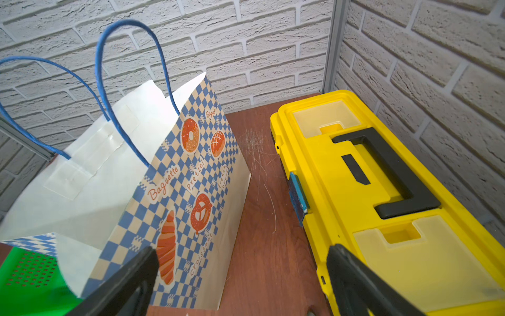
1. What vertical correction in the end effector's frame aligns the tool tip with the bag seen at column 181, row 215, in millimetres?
83 mm down.
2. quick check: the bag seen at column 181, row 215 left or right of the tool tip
Left.
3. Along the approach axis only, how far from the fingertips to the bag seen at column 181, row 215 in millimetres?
~114 mm.
